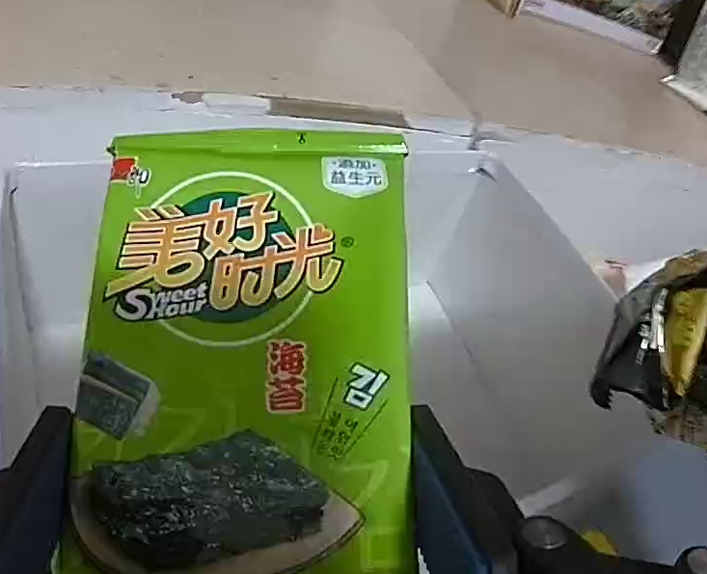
Which is farther away in this picture, the point at (x=511, y=35) or the point at (x=585, y=99)? Answer: My answer is the point at (x=511, y=35).
which is deeper the point at (x=210, y=456) or the point at (x=43, y=253) Answer: I'd go with the point at (x=43, y=253).
am i right that the point at (x=259, y=436) is further from camera than the point at (x=687, y=364) Answer: no
So is the point at (x=666, y=191) further from the camera than 30 cm, would you say? Answer: yes
What is the Euclidean distance between the point at (x=259, y=436) and the point at (x=666, y=191)? Answer: I'd say 50.3 cm.
Straight-line distance, the point at (x=687, y=364) to the point at (x=511, y=35)? Answer: Estimated: 50.9 cm.
